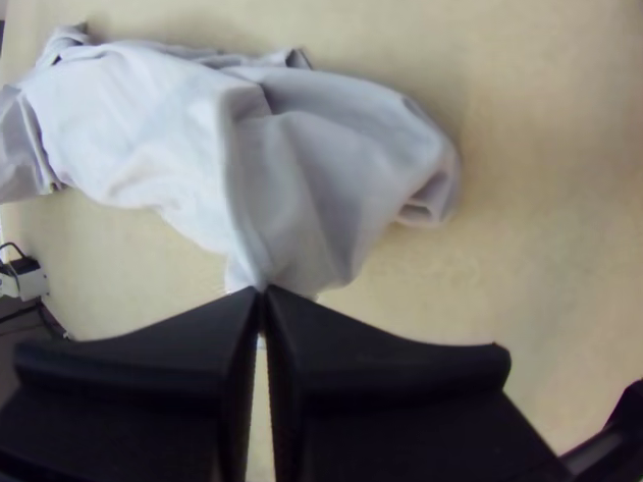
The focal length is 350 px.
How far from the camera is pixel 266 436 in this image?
31.9 centimetres

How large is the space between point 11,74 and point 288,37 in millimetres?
639

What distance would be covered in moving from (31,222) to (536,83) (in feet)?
2.385

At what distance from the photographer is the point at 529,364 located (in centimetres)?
19.2

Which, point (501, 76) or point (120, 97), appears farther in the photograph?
point (120, 97)

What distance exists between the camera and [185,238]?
0.287 metres

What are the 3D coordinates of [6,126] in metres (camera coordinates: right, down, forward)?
(-0.363, -0.125, 0.268)

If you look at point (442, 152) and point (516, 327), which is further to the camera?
point (516, 327)

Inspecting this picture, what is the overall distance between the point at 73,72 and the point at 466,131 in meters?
0.295

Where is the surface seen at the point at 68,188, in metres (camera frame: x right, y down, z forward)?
(-0.330, -0.063, 0.370)

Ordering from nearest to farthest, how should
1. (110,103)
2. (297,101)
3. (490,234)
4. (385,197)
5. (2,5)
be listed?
(385,197), (297,101), (490,234), (110,103), (2,5)

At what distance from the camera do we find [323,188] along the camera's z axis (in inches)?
5.32

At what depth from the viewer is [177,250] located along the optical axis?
0.296m

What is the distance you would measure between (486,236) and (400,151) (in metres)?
0.082

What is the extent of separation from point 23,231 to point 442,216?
741mm

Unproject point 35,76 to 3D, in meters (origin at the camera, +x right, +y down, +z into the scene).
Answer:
(-0.286, -0.163, 0.236)

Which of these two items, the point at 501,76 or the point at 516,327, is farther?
the point at 516,327

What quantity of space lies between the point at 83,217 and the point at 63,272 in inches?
6.18

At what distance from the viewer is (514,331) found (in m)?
0.192

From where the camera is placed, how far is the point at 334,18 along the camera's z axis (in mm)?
182

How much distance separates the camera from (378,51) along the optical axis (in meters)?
0.179

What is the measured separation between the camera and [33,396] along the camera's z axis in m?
0.034

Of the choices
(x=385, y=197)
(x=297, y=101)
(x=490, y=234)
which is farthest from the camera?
(x=490, y=234)
